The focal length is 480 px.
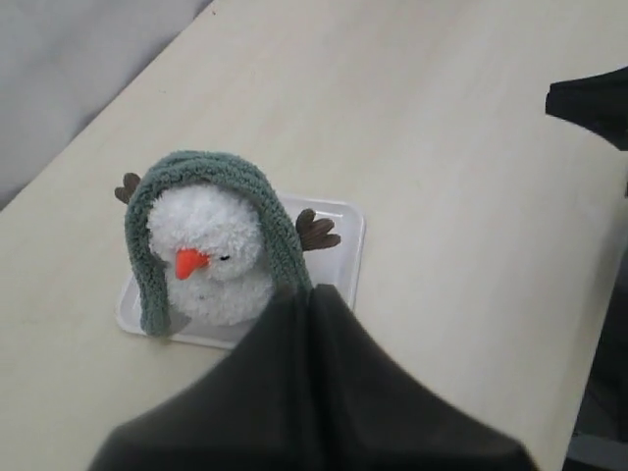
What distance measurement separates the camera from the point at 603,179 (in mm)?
569

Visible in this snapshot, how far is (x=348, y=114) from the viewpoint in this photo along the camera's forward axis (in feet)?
2.19

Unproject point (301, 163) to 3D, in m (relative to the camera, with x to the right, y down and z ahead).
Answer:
(-0.014, -0.065, 0.631)

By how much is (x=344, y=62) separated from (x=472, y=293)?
0.39 meters

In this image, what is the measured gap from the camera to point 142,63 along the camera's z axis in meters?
0.77

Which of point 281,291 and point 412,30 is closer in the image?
point 281,291

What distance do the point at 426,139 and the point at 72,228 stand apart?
1.533ft

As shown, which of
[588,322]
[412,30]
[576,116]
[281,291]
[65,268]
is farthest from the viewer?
[412,30]

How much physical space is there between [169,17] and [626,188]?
687 mm

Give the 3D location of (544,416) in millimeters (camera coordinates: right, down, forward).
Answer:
(211, 185, 445)

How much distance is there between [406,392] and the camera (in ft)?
0.23

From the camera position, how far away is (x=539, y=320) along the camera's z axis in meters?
0.49

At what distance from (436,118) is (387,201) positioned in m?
0.15

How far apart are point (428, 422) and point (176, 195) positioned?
0.35m

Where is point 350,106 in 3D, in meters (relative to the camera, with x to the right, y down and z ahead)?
(0.054, -0.149, 0.674)

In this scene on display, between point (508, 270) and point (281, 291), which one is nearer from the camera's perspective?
point (281, 291)

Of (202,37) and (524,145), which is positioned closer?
(524,145)

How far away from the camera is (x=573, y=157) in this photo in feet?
1.93

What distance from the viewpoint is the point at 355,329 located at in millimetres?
94

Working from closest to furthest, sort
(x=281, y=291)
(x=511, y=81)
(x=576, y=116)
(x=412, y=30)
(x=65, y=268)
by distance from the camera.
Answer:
1. (x=281, y=291)
2. (x=576, y=116)
3. (x=65, y=268)
4. (x=511, y=81)
5. (x=412, y=30)

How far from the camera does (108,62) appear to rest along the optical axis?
70.9 centimetres

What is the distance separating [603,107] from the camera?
0.39 meters

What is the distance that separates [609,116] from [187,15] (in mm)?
662
